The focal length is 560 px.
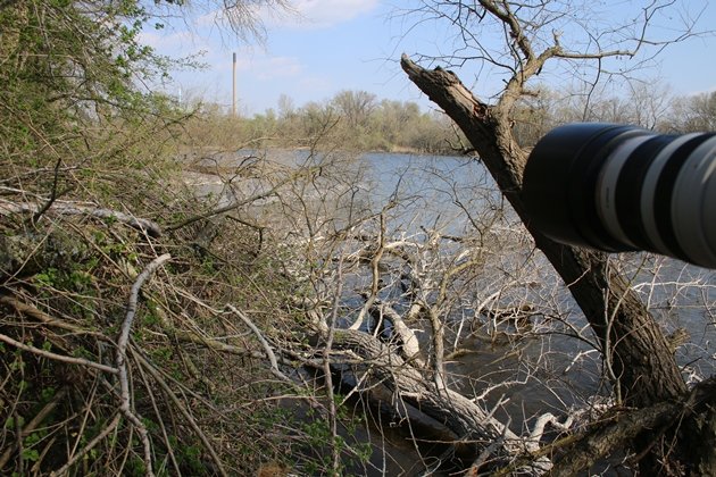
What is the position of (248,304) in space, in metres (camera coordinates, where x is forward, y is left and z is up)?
(3.90, 0.76, -0.46)

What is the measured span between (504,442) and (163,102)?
13.1 ft

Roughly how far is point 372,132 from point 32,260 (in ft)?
28.2

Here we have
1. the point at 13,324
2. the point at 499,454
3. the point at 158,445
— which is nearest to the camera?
the point at 13,324

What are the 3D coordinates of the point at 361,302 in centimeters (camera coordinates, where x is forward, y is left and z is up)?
(776, -5, -88)

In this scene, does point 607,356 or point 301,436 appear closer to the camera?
point 301,436

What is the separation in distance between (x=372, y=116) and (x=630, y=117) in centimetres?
790

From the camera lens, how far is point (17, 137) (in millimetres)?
3541

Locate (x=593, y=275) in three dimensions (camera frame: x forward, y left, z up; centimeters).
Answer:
(390, -163, -26)

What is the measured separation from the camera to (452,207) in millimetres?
8781

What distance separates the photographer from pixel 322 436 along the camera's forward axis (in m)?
3.11

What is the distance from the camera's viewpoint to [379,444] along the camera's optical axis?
5777 mm

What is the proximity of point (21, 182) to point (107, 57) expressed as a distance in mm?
2060

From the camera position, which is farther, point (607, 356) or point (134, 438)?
point (607, 356)

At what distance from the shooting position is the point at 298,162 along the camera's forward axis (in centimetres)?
619

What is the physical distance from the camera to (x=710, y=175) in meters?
0.84

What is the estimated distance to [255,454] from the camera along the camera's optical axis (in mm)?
3043

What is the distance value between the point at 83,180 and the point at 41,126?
3.74 feet

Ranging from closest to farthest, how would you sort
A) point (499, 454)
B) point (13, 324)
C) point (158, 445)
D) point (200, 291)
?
point (13, 324) < point (158, 445) < point (200, 291) < point (499, 454)

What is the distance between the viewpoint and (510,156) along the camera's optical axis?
158 inches

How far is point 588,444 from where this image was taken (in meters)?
3.46

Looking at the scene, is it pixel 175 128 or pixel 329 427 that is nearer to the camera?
pixel 329 427

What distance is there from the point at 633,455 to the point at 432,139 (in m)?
5.15
